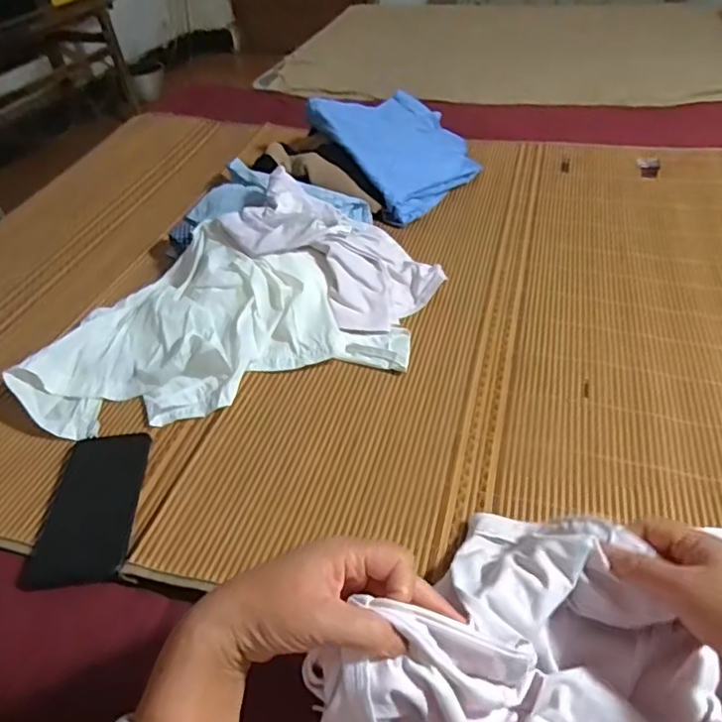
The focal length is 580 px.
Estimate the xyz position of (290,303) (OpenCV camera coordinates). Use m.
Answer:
(-0.086, -0.069, 0.701)

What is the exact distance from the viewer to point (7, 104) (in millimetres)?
1961

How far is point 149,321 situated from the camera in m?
0.715

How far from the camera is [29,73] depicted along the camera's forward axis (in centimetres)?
200.9

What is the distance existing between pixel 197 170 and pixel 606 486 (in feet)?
2.958

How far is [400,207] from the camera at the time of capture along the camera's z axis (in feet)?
3.021

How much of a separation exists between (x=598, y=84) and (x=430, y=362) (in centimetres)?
107.2

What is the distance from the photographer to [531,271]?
0.822 metres

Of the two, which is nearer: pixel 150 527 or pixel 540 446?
pixel 150 527

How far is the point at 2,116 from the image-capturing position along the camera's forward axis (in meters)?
1.988

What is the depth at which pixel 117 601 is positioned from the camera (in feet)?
1.502

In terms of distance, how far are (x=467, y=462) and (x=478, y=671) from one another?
0.222 metres

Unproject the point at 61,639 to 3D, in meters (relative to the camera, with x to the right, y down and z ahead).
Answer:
(-0.238, 0.222, 0.463)

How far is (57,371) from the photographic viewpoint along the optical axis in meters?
0.650

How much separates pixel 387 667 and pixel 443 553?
0.162m

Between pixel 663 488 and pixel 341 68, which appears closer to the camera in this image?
pixel 663 488

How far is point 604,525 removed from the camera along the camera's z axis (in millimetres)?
429

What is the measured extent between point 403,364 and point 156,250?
1.434 feet

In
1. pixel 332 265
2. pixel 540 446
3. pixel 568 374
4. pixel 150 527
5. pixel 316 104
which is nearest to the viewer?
pixel 150 527

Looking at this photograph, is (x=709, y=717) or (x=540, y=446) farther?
(x=540, y=446)

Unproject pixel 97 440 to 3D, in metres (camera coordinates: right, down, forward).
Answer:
(-0.274, 0.083, 0.604)

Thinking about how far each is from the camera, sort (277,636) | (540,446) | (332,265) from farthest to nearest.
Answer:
(332,265) > (540,446) > (277,636)

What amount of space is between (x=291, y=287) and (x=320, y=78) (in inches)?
39.03
